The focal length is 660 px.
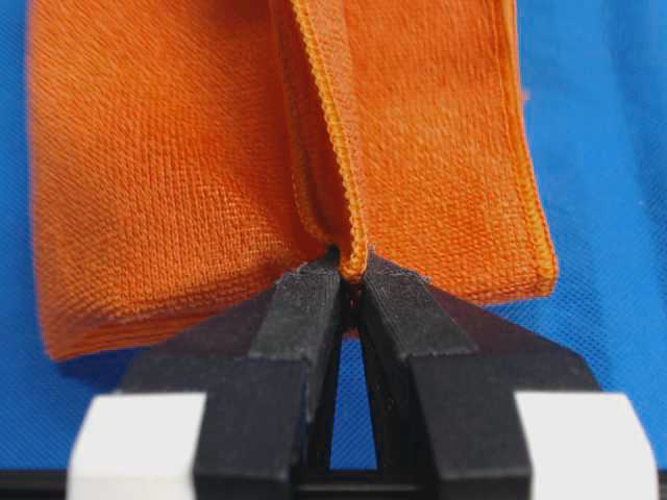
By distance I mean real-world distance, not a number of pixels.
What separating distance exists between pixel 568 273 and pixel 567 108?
0.171 ft

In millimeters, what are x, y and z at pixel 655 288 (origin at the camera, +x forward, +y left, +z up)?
(189, -96, -12)

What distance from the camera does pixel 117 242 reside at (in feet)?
0.568

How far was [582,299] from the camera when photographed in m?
0.189

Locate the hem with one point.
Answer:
(356, 231)

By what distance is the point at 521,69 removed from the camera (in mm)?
209

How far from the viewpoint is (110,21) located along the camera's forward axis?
186 millimetres

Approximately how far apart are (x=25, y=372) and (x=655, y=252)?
186mm

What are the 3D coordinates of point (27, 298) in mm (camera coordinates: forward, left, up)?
(198, 88, -16)

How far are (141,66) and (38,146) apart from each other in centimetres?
3.6

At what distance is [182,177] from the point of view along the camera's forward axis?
0.571ft

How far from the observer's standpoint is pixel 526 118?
204mm

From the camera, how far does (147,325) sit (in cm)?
17.4

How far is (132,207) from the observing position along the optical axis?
174 mm
